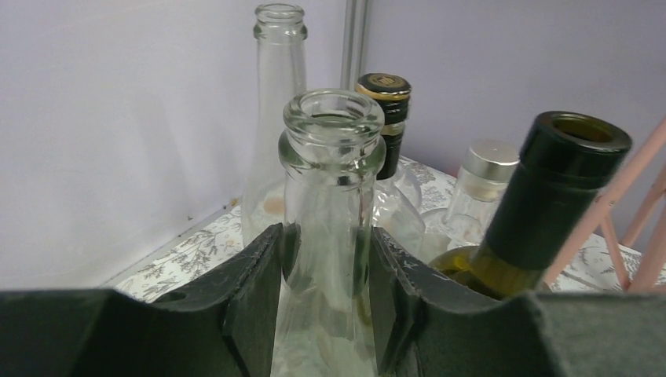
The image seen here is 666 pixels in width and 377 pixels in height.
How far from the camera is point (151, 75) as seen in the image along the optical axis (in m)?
0.351

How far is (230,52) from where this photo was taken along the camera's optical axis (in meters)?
0.417

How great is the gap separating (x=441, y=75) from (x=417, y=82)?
45mm

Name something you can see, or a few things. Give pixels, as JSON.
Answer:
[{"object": "clear wine bottle", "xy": [330, 157]}]

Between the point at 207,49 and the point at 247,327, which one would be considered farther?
the point at 207,49

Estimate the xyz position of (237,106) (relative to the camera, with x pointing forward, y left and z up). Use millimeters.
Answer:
(463, 133, 118)

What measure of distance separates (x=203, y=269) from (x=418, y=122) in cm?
44.0

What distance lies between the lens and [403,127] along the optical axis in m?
0.174

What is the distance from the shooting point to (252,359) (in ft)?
0.254

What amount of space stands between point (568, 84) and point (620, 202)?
7.52 inches

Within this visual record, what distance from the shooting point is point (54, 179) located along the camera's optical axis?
0.317m

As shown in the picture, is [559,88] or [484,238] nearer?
[484,238]

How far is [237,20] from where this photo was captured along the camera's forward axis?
405 mm

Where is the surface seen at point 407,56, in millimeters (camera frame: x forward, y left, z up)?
(574, -124, 231)

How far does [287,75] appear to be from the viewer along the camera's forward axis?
21.2 cm

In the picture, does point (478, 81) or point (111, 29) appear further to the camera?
point (478, 81)

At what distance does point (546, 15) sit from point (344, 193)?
489 mm

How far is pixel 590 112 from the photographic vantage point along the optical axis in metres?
0.462
